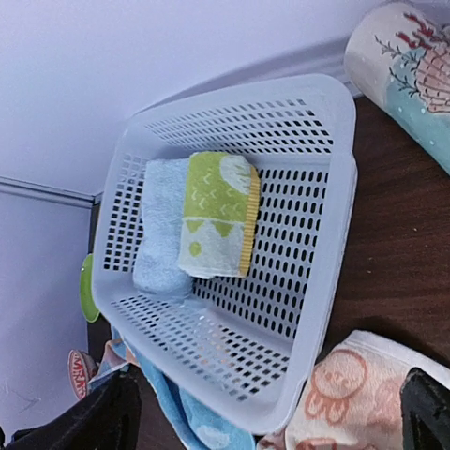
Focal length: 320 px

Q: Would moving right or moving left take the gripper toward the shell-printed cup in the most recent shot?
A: right
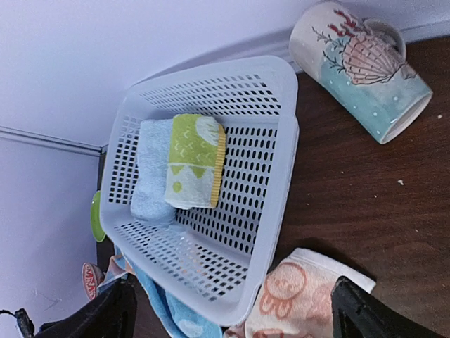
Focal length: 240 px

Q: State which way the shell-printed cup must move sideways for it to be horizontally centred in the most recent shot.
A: left
